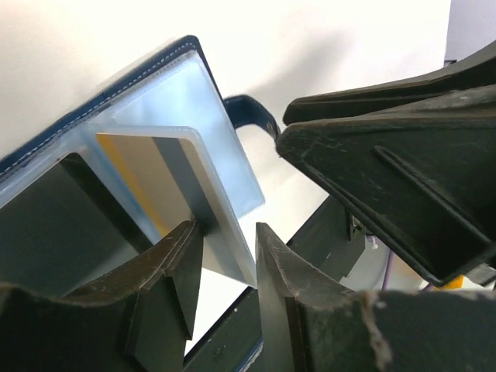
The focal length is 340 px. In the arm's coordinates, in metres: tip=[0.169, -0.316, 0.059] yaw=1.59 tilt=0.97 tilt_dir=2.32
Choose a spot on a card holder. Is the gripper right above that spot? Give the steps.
Card holder: at (53, 217)
Spot straight below the gripper: (159, 200)
Error right in the picture ≈ -0.057 m
Error up in the picture ≈ 0.010 m (measured parallel to the ground, though from here the point appears below the landing spot)
Picture right, in the arm's axes = (cos(yaw), sin(yaw)) = (cos(1.59), sin(1.59)) = (-0.019, 1.000)
Picture up, in the arm's axes = (-sin(yaw), cos(yaw)) = (-1.000, -0.019)
Move = error right × picture right + error up × picture up = -0.057 × (-0.019, 1.000) + 0.010 × (-1.000, -0.019) = (-0.009, -0.057) m
Goal = tip + move = (0.169, -0.316) + (-0.009, -0.057) = (0.160, -0.373) m
Distance to move = √((-0.009)² + (-0.057)²) = 0.058 m
Lined up (within 0.02 m)? 0.058 ≥ 0.02, so no
